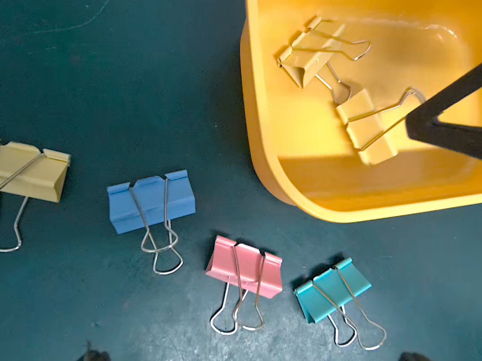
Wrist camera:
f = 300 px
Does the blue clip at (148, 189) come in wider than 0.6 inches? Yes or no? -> Yes
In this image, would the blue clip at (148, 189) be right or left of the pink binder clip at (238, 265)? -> Left
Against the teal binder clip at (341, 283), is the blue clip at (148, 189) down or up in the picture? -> Up
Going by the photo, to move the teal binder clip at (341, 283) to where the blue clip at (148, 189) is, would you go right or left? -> Left
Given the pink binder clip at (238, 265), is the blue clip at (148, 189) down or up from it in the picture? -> Up
